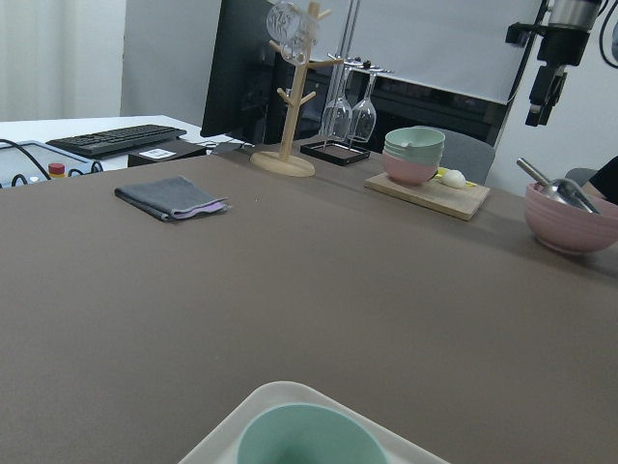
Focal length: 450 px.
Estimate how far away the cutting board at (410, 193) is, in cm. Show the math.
Actual size ≈ 26.2 cm
Endpoints: (366, 187), (481, 204)
Size in the image = √((481 − 366)² + (204 − 187)²) = 116 px
Depth = focal length × actual size ÷ size in the image = 450 × 26.2 ÷ 116 = 101.6 cm
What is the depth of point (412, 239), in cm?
75.5
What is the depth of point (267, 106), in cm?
126.5
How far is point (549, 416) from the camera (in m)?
0.402
